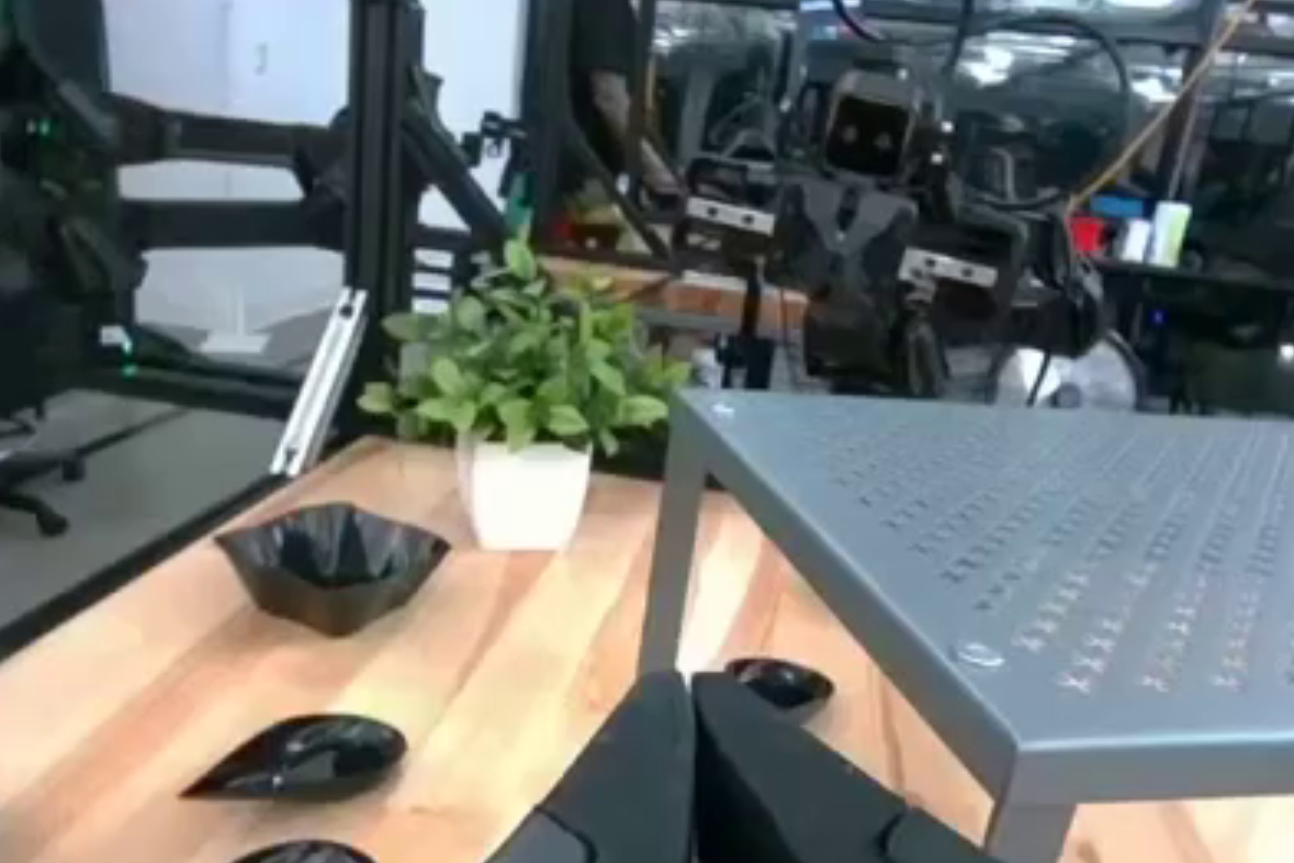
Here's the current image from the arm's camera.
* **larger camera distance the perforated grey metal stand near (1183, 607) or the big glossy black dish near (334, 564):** The big glossy black dish.
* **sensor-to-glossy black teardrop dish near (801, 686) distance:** 487 mm.
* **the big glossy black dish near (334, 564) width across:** 92 mm.
